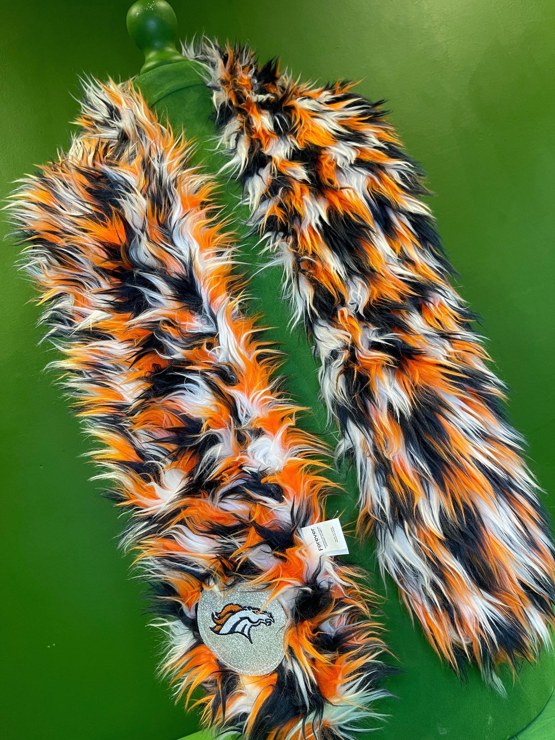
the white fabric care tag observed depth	50 cm
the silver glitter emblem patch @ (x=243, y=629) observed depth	50 cm
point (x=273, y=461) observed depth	51 cm
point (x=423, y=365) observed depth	52 cm
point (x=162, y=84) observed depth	61 cm
